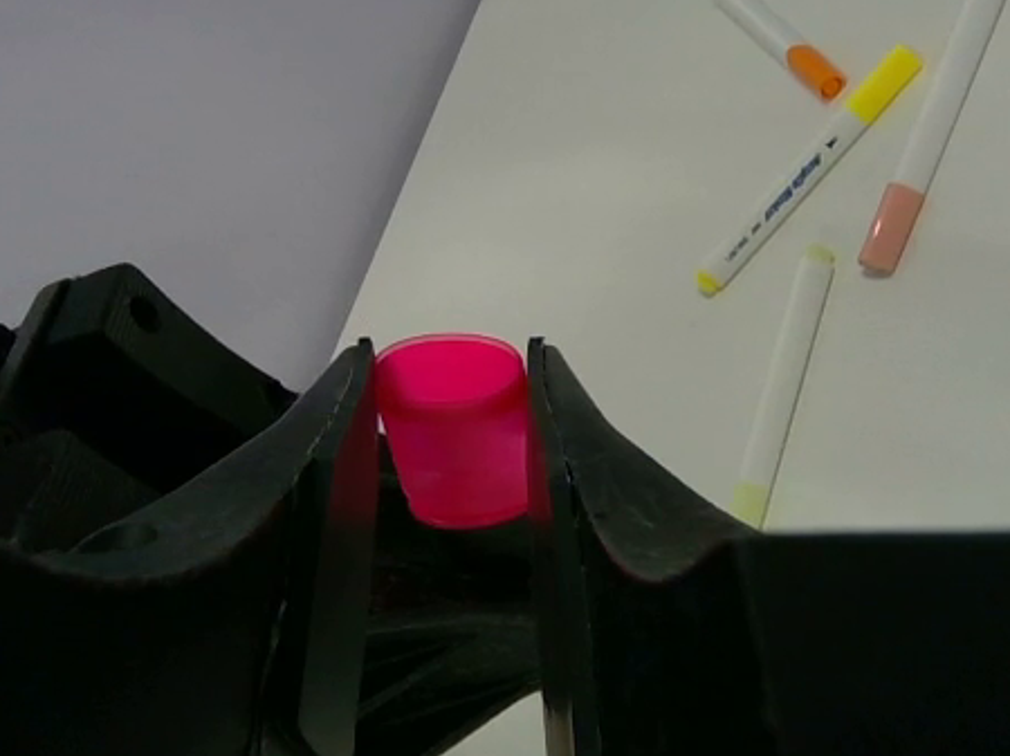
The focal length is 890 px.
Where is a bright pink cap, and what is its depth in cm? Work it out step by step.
Location: (450, 386)
Endpoints: (453, 335), (453, 528)
Apparent span = 528 − 335 = 193 px
Actual span ≈ 3.1 cm
Depth = focal length × actual span / apparent span = 890 × 3.1 / 193 = 14.3 cm
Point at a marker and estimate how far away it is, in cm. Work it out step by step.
Location: (898, 70)
Endpoints: (699, 288), (913, 51)
Apparent span = √((913 − 699)² + (288 − 51)²) = 319 px
Actual span ≈ 11.5 cm
Depth = focal length × actual span / apparent span = 890 × 11.5 / 319 = 32.1 cm
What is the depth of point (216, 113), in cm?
65.6
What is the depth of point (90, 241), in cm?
62.1
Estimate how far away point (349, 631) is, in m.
0.102
